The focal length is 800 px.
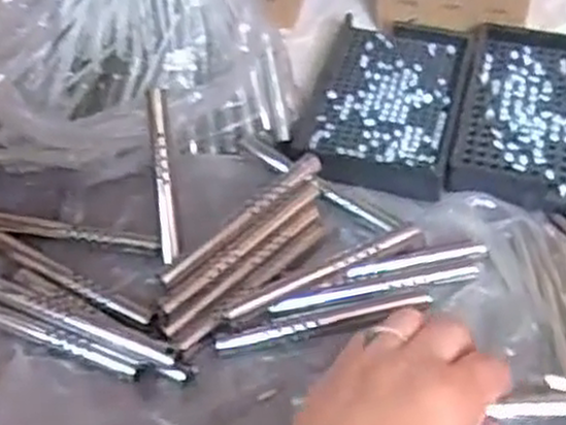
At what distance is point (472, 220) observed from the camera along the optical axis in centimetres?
44.1

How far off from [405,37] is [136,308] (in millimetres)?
263

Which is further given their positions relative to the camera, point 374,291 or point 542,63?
point 542,63

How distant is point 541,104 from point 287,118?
0.158 meters

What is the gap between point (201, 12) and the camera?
0.464 meters

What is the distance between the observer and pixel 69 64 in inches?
18.37

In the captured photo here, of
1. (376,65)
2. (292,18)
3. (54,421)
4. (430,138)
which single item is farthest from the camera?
(292,18)

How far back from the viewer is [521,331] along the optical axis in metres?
0.395

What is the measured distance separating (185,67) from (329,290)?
16.0 cm

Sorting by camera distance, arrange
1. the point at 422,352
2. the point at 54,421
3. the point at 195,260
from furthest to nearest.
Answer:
the point at 195,260 > the point at 54,421 > the point at 422,352

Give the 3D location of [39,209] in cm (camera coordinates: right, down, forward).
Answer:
(-14.2, -0.2, 47.2)

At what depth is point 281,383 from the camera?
39.0cm

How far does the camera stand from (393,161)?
0.461 metres

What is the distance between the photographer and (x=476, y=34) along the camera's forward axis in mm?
529

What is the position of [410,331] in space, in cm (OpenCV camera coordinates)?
(5.5, 5.1, 33.8)

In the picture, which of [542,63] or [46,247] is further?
[542,63]

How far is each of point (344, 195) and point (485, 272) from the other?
0.290ft

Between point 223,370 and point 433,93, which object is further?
point 433,93

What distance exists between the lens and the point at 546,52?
520mm

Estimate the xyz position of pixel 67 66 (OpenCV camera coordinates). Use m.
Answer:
(-0.124, -0.084, 0.466)

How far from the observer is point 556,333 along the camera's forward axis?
1.286ft

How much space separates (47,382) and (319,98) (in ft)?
0.769
